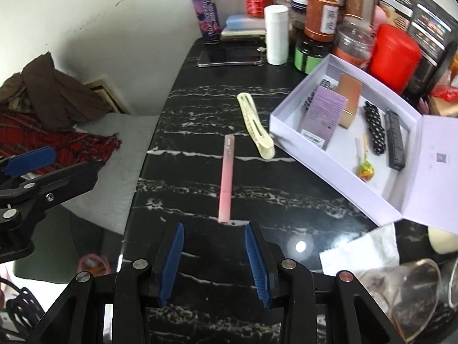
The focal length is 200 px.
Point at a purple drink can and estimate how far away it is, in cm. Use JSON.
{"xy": [206, 17], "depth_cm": 37.9}
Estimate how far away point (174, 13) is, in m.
0.41
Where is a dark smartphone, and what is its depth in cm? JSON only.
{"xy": [230, 57], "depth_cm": 39.1}
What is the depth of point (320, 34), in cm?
25.2
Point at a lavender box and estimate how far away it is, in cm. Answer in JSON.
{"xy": [321, 160], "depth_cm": 22.4}
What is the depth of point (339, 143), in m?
0.26
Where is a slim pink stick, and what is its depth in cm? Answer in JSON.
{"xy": [227, 176], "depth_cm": 27.5}
